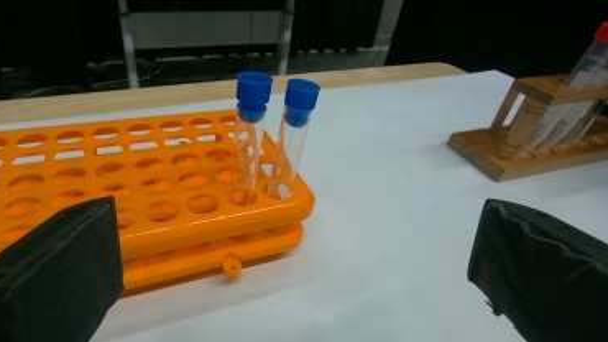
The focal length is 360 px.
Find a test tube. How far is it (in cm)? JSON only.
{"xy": [303, 89], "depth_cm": 16.7}
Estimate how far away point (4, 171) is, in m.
0.205
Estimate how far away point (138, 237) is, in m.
0.178
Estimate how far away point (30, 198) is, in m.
0.190
